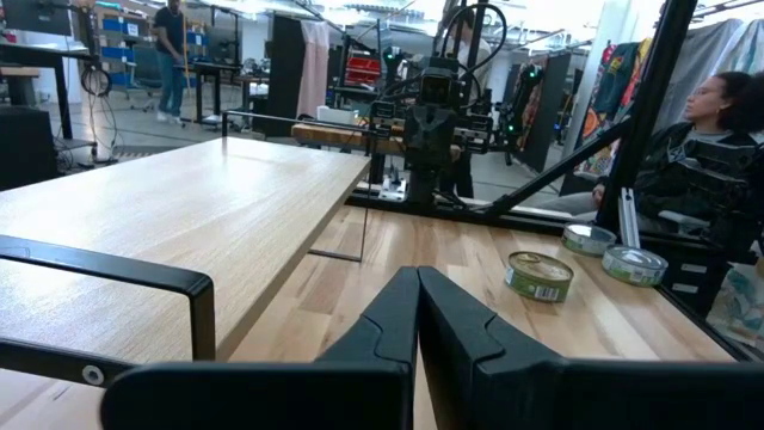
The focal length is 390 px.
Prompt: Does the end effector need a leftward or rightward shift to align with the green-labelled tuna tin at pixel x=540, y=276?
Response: For the green-labelled tuna tin at pixel x=540, y=276, it's right.

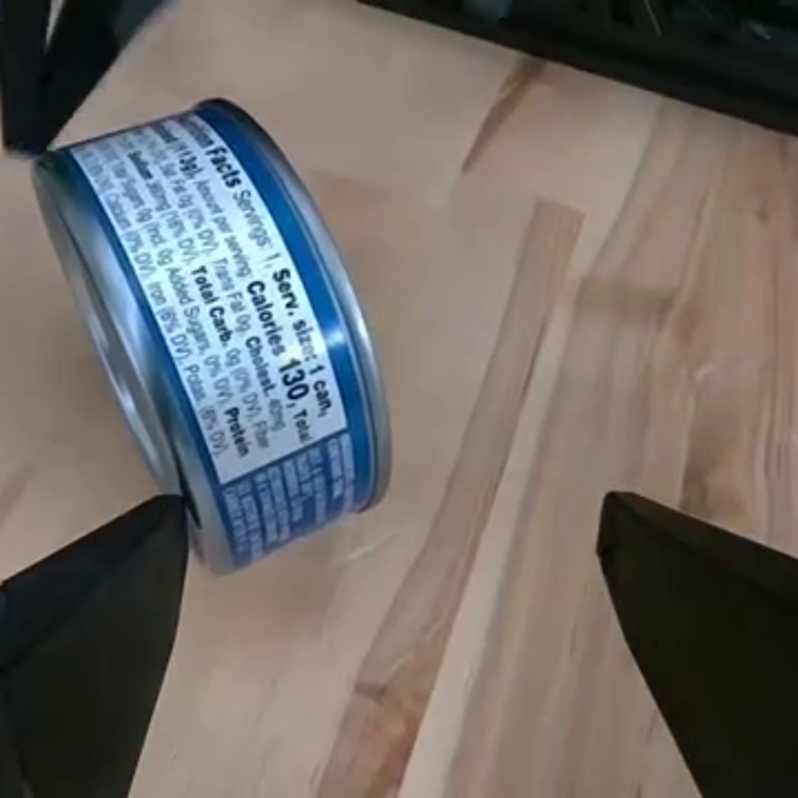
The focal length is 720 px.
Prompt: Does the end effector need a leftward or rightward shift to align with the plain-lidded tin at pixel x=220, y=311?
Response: For the plain-lidded tin at pixel x=220, y=311, it's left.

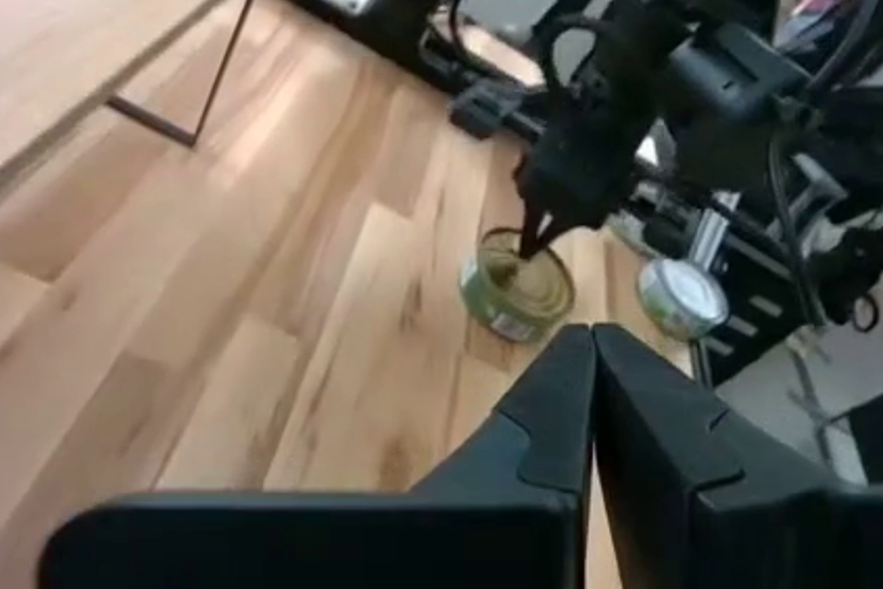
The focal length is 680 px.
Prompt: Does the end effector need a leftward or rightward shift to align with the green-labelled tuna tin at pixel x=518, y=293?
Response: For the green-labelled tuna tin at pixel x=518, y=293, it's left.

